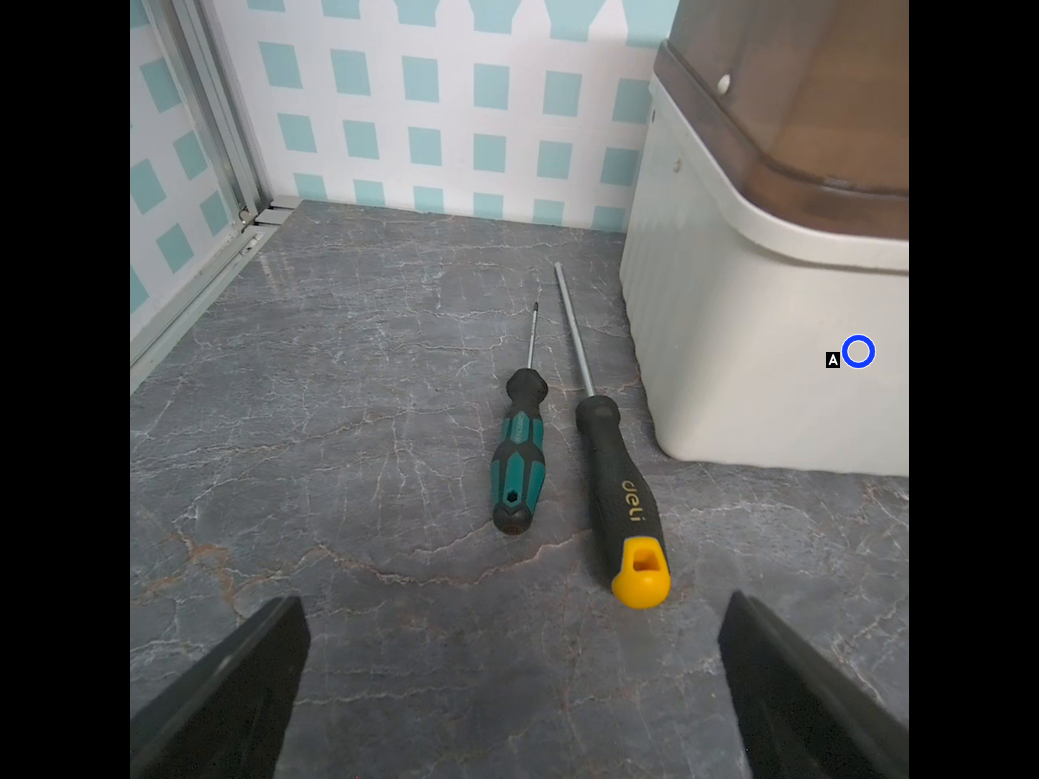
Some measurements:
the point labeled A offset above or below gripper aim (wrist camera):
up: 2.3 cm
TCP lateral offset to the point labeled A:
right: 13.1 cm
